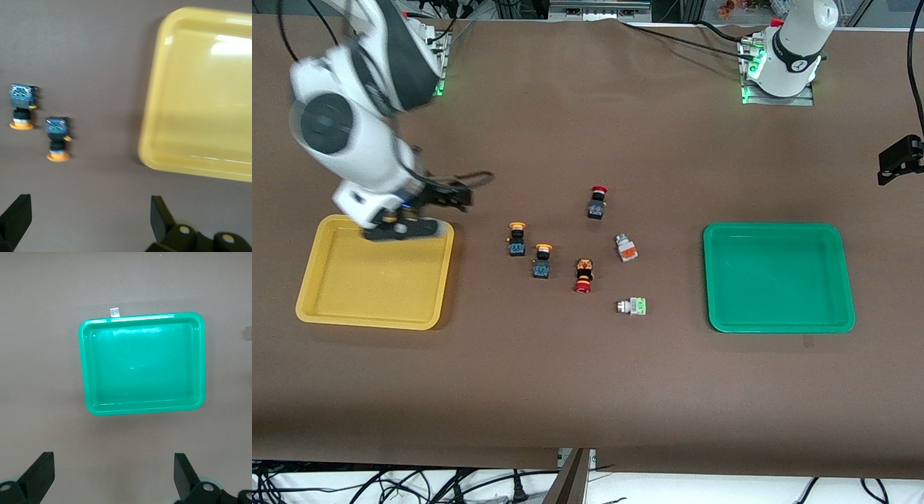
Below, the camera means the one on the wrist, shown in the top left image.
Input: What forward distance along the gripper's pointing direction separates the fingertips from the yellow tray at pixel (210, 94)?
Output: 20.0 cm in the pointing direction.
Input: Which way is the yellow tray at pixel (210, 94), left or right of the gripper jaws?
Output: Right, as far as I can tell.
